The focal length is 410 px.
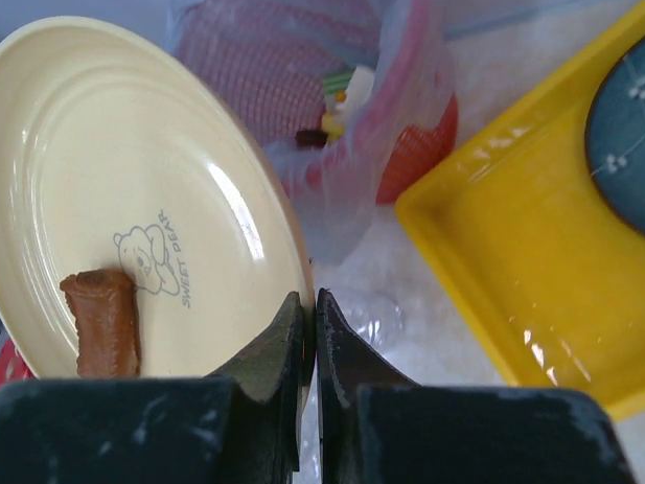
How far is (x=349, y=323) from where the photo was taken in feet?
1.595

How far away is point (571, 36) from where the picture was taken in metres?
0.394

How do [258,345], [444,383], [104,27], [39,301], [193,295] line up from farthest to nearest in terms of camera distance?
1. [444,383]
2. [39,301]
3. [193,295]
4. [104,27]
5. [258,345]

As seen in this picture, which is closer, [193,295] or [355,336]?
[355,336]

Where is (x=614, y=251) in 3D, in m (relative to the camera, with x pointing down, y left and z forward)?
(0.008, -0.254, 0.352)

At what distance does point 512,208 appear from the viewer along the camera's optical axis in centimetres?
40.2

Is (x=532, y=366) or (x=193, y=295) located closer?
(x=193, y=295)

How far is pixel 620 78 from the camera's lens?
0.343 metres

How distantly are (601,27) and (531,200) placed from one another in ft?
0.563

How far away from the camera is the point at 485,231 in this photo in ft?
1.357

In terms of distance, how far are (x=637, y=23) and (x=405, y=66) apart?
0.222 meters

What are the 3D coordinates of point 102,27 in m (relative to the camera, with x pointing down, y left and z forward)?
(-0.069, 0.071, 0.132)

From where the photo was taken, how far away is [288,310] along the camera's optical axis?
120 mm

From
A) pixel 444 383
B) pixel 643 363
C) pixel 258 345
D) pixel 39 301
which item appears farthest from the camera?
pixel 444 383

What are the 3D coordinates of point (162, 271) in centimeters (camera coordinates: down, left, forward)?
(1.3, 7.0, 17.9)

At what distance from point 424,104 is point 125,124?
0.637 feet

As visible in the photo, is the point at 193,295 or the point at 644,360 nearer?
the point at 193,295

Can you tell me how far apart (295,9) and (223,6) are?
7.2cm

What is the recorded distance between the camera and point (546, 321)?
374mm

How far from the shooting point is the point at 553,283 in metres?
0.375

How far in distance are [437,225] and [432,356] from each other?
0.138 m

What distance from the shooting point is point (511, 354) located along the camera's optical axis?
0.347 m
